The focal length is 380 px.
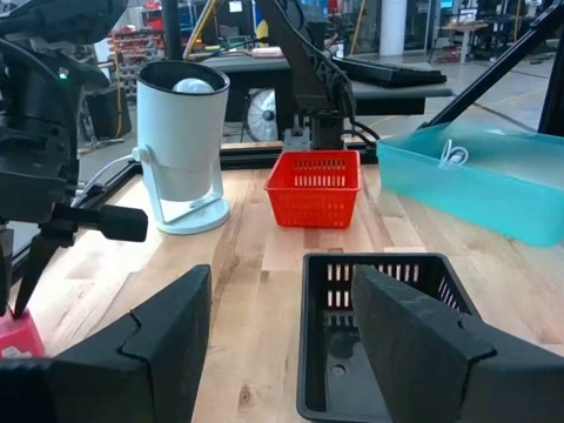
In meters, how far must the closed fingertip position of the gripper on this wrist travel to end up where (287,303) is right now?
0.25

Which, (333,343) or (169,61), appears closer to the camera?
(333,343)

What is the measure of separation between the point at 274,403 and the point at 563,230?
35.0cm

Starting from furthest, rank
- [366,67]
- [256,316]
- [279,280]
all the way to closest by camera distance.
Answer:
1. [366,67]
2. [279,280]
3. [256,316]

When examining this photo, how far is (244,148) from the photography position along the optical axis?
0.77 m

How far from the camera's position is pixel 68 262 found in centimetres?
43.3

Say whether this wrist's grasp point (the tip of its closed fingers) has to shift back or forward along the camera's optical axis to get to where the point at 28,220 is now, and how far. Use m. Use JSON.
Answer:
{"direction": "forward", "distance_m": 0.128}

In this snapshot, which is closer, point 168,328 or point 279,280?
point 168,328

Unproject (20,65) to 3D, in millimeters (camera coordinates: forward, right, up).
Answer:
(257, -187, 105)

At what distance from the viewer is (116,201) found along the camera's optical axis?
578 millimetres

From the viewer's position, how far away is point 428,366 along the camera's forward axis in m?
0.07

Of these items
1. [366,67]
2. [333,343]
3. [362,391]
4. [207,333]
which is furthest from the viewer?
[366,67]

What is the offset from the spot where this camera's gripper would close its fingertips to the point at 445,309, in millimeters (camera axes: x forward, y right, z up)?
(-30, 32, 0)

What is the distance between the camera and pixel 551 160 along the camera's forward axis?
0.57 metres

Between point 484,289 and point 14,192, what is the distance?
0.39 metres

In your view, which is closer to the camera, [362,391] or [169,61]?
[362,391]

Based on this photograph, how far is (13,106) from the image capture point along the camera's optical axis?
0.26 metres

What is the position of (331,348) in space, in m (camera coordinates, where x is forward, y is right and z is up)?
(0.299, 0.038, -0.106)

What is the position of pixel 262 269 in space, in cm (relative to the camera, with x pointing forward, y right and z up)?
(40.5, -2.1, -6.2)

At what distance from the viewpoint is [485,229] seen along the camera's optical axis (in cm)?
46.0

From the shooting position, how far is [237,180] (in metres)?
0.65

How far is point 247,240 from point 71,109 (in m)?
0.24

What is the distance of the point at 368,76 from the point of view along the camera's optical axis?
1.06 metres

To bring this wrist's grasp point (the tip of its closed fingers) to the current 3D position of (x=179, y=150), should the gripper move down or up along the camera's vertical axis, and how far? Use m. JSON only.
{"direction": "up", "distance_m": 0.089}

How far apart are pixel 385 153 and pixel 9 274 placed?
465 millimetres

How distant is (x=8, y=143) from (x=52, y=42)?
8.9cm

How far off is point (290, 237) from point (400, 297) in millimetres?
379
